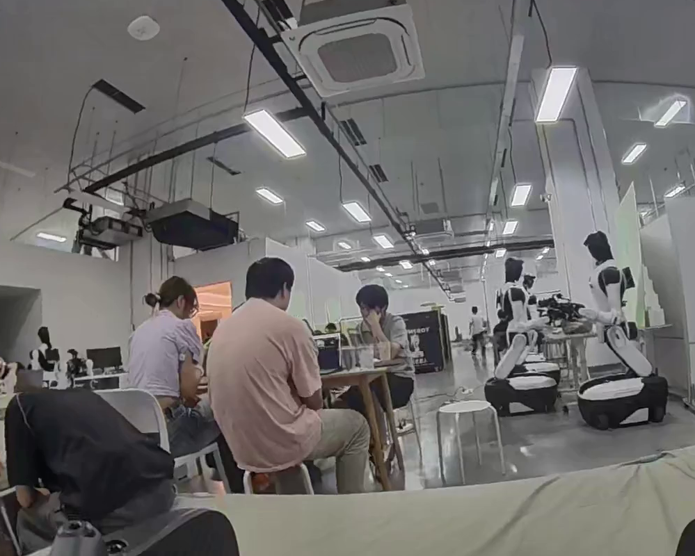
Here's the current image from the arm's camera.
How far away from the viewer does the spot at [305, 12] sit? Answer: 285 cm
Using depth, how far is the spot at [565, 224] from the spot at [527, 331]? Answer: 285 cm
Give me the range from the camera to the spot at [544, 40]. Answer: 472 cm
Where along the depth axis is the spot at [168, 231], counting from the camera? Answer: 687 cm
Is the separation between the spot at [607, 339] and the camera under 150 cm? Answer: Nope
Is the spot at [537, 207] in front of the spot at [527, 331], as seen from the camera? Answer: Nope
